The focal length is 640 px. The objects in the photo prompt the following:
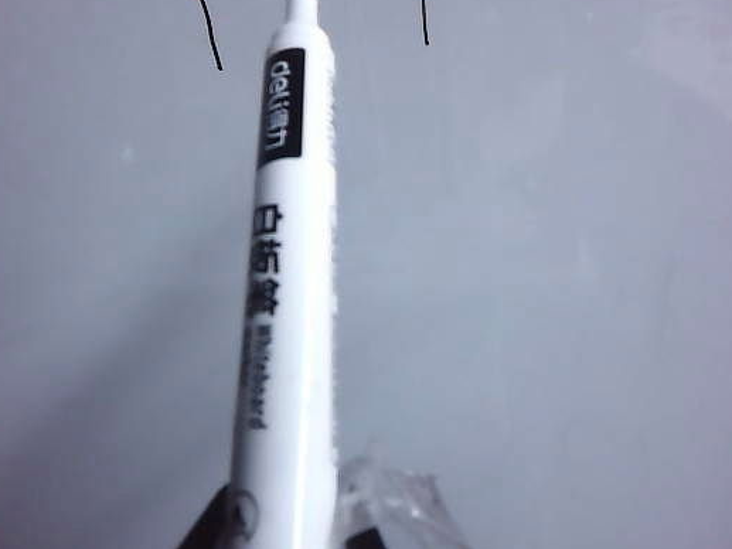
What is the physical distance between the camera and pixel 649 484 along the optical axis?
1.382 feet

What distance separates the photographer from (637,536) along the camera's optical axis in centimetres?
44.4

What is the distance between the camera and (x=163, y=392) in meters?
0.45

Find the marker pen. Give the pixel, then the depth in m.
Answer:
(289, 279), 0.099 m

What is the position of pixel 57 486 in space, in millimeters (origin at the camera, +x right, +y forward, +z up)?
(-251, 529, -172)

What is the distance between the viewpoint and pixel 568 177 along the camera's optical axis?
334 mm

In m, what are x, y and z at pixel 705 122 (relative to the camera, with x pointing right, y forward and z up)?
(0.165, 0.315, 0.074)

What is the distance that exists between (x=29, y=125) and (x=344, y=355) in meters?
0.23

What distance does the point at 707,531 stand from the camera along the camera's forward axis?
16.99 inches

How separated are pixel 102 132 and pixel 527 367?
0.28 meters

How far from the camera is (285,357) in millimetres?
93

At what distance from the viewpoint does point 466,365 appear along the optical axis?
40.1 centimetres

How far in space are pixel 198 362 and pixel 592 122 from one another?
0.29 m

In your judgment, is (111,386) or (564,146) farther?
(111,386)

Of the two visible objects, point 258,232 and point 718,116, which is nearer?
point 258,232

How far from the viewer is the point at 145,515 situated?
52.8cm

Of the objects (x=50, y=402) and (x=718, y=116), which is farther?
(x=50, y=402)

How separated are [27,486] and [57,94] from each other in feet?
1.14
